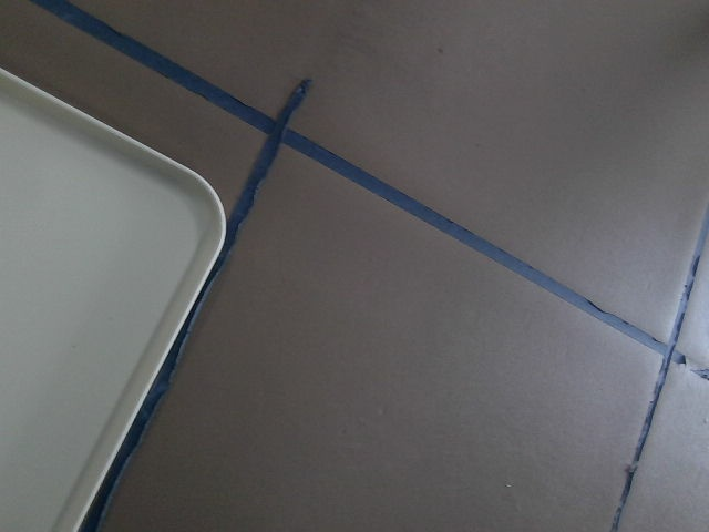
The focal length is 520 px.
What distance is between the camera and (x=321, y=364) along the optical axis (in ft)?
1.095

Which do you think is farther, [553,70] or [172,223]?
[553,70]

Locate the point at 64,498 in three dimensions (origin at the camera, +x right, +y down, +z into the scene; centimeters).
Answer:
(-15.3, 12.1, 27.1)

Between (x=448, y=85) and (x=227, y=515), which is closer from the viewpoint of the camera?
(x=227, y=515)

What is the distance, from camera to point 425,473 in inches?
14.51

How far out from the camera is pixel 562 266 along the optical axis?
16.67 inches

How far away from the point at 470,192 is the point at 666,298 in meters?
0.243

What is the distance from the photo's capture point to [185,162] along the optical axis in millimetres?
297

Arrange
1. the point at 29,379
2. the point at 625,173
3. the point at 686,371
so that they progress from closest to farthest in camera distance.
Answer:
the point at 29,379
the point at 625,173
the point at 686,371

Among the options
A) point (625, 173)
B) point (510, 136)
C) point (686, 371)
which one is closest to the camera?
point (510, 136)

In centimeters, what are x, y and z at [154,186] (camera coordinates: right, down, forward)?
(-11.2, -4.6, 28.7)

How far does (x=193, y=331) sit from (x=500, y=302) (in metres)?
0.228

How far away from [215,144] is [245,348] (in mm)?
123

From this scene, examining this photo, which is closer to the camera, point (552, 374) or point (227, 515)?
point (227, 515)

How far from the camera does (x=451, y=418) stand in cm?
37.8

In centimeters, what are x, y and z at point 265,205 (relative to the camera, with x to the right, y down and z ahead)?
(-5.5, -3.9, 31.7)

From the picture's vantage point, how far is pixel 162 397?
11.51 inches

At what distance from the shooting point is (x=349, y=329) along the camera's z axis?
1.122 ft

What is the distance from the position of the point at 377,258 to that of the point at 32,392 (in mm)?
213

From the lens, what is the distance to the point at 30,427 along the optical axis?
0.264m

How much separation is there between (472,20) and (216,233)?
0.248 meters

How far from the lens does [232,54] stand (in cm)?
30.8

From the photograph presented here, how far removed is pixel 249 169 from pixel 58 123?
10.2cm
